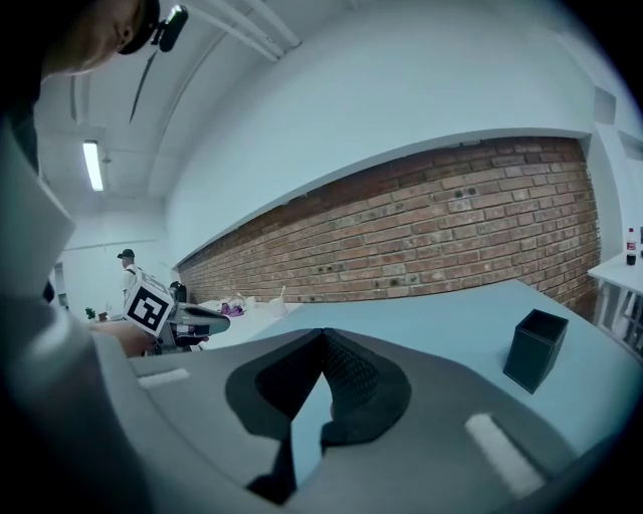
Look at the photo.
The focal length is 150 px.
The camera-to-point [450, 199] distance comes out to 529mm.
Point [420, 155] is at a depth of 554mm.
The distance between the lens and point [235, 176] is 972mm.
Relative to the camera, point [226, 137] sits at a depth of 1004mm.
